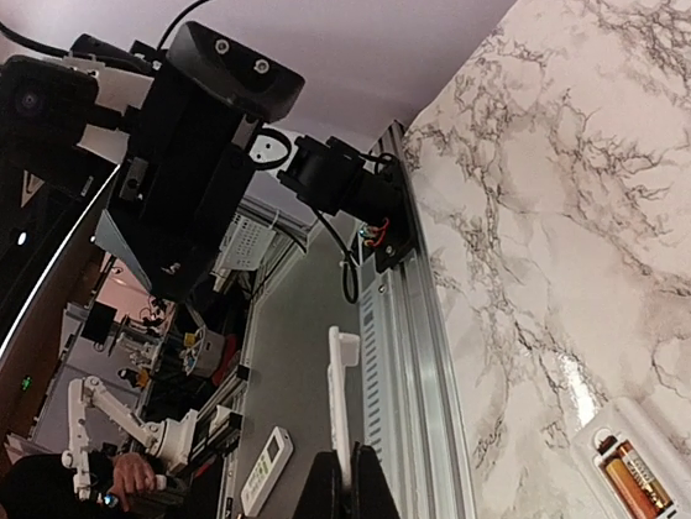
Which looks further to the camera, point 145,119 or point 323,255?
point 323,255

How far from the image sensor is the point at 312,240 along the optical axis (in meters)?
0.815

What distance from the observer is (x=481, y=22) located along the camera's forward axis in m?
0.574

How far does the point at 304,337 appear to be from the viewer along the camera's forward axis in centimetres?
64.9

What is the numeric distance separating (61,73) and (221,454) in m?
0.785

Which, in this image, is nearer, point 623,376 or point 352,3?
point 623,376

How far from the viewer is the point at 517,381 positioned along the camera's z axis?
0.927 feet

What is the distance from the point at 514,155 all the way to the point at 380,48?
34.4cm

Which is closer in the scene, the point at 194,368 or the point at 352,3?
the point at 352,3

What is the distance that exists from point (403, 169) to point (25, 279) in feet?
13.210

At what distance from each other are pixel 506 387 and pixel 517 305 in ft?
0.213

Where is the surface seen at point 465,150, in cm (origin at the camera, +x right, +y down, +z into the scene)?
(14.0, -12.7, 47.4)

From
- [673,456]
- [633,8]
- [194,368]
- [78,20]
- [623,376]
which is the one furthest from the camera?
[194,368]

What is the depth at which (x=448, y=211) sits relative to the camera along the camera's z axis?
1.497ft

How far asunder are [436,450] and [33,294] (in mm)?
4116

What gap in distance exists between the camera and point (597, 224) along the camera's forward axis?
0.272 meters

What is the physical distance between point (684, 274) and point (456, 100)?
1.368 feet

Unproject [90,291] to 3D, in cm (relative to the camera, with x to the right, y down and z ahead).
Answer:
(-247.9, 31.8, 364.0)

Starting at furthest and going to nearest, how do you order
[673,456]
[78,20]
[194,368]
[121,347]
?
[121,347] → [194,368] → [78,20] → [673,456]

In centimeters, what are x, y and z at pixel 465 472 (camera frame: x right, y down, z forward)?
(9.0, 15.8, 28.2)

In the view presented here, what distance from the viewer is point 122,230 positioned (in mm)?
174

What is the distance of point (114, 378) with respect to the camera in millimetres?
3098

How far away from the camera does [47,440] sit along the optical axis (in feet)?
7.854
